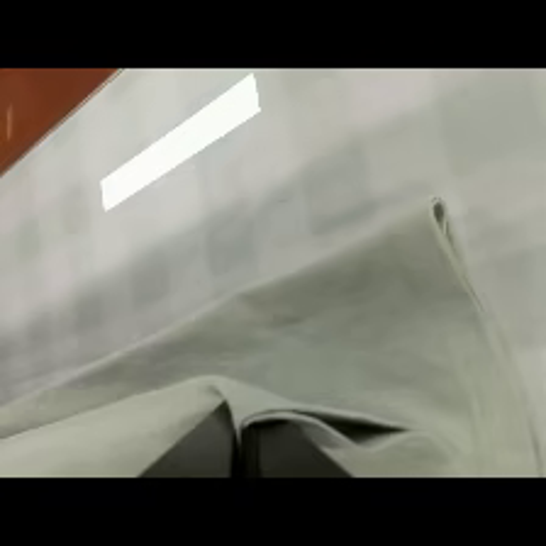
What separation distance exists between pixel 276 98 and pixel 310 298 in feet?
0.38

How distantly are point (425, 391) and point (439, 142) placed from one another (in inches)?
4.31

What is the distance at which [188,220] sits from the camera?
35.4 centimetres

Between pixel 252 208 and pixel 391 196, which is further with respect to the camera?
pixel 252 208

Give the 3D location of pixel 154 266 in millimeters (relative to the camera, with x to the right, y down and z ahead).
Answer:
(-55, -25, 375)

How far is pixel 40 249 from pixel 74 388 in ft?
0.44

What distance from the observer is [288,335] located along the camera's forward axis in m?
0.29

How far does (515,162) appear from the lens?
225 millimetres

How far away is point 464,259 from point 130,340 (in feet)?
0.76

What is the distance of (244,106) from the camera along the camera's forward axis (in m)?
0.33

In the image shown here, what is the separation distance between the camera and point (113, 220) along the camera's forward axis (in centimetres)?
41.0

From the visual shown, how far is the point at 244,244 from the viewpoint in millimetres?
322

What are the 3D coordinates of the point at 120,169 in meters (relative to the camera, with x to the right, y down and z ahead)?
(-0.084, -0.098, 0.406)

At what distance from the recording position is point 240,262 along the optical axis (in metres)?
0.32

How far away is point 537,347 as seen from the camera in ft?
0.72

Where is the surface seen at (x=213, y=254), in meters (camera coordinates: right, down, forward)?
(-0.014, -0.030, 0.338)

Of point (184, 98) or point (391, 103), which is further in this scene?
point (184, 98)

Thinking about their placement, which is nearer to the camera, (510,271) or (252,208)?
(510,271)

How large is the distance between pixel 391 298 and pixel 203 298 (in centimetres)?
12.5

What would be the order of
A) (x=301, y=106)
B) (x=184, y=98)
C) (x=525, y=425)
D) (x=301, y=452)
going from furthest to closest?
(x=184, y=98)
(x=301, y=106)
(x=525, y=425)
(x=301, y=452)

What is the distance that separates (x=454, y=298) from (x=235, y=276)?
12.8 cm

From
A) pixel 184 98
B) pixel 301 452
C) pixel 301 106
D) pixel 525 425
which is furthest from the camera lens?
pixel 184 98

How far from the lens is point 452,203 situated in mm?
242
